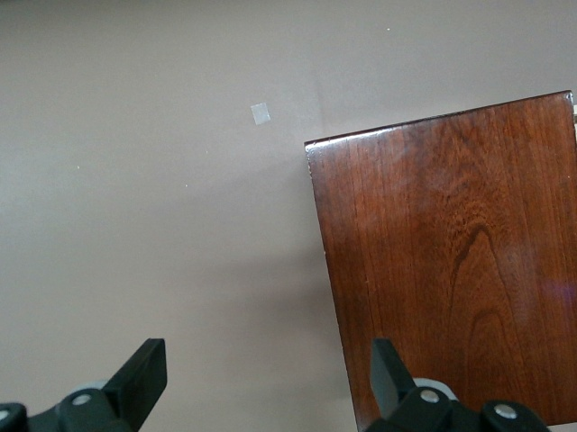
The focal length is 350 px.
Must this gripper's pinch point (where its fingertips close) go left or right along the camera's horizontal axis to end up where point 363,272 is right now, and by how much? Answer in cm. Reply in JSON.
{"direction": "right", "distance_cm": 8.4}

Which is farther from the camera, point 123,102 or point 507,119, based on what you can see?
point 123,102

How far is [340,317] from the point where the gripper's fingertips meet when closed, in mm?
213

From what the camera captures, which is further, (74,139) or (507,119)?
(74,139)

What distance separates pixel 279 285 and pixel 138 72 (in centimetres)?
40.8

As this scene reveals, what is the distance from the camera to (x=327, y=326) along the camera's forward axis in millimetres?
583

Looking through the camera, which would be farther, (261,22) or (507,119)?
(261,22)

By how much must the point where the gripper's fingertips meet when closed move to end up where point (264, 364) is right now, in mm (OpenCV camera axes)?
(-35, 185, 433)

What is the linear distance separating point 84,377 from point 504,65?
0.86m

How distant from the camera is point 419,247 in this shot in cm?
35.0

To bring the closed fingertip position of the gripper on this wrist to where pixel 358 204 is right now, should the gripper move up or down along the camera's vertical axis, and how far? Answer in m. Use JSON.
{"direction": "up", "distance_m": 0.077}

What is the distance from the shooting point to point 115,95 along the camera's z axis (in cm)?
55.2

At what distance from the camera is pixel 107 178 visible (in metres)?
0.57

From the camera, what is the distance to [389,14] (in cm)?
51.9

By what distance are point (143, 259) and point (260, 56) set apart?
14.93 inches

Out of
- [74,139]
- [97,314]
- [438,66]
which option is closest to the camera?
[438,66]

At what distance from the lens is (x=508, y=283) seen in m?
0.35

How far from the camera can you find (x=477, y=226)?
0.34 m

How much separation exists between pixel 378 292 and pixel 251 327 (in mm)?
299

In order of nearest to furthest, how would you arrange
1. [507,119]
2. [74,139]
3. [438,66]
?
[507,119] < [438,66] < [74,139]

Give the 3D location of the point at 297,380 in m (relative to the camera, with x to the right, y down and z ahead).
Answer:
(0.010, 0.276, 0.598)

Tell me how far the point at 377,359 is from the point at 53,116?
63.5 cm

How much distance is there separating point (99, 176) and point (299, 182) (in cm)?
32.8

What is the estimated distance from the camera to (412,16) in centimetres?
51.7

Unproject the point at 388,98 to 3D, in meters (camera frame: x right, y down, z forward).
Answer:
(0.149, -0.187, 0.534)

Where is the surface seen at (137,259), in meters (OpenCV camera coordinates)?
(-0.258, 0.067, 0.585)

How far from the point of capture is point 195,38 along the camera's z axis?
0.54 meters
